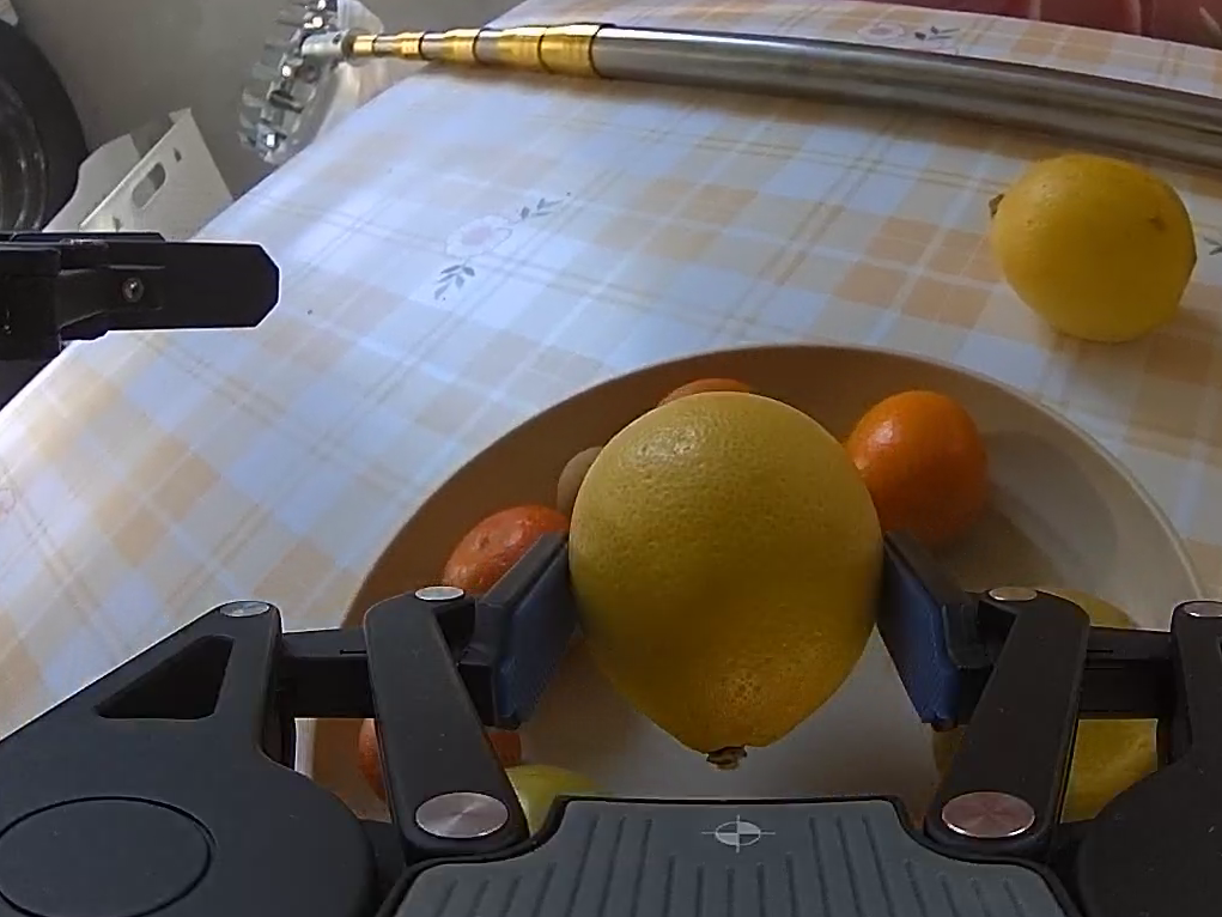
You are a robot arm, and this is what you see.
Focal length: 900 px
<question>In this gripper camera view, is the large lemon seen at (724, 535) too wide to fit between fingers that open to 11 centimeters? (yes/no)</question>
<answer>no</answer>
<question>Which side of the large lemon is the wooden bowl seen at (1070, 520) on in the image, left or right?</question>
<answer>right</answer>
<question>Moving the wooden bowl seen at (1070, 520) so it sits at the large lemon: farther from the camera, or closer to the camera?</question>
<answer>closer</answer>
